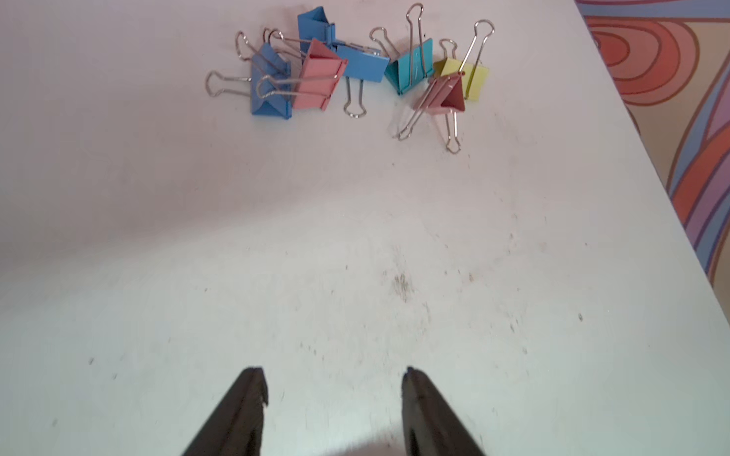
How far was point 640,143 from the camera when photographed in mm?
447

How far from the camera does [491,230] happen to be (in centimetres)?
33.5

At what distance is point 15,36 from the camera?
0.205 meters

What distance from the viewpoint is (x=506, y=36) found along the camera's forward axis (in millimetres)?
399

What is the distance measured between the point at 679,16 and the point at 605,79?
0.111 metres

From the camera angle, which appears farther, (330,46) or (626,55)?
(626,55)

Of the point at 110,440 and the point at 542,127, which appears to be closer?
the point at 110,440

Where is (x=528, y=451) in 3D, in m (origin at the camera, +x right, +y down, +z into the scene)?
(0.134, 0.173, 0.307)

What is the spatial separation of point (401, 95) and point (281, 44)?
0.123 meters

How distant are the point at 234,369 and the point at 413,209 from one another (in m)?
0.188

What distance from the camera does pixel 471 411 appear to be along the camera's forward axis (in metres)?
0.292

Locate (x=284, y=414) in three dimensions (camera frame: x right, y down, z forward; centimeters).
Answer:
(-5.7, 12.2, 23.7)

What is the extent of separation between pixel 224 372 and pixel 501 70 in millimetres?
394

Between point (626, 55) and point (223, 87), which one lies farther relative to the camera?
point (626, 55)

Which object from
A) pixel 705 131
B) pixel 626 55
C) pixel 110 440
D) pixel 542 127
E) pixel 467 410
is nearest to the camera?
pixel 110 440

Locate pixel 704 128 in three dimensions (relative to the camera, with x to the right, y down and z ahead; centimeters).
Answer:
(42.2, -12.0, 45.5)

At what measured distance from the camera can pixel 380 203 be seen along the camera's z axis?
0.967 feet

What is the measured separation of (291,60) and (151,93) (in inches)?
4.68

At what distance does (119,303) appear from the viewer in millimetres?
207

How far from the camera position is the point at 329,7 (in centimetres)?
31.3

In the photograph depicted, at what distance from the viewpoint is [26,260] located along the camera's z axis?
0.190 metres

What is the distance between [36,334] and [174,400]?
0.300 ft

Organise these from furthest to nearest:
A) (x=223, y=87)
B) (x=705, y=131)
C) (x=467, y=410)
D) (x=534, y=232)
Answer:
(x=705, y=131), (x=534, y=232), (x=467, y=410), (x=223, y=87)
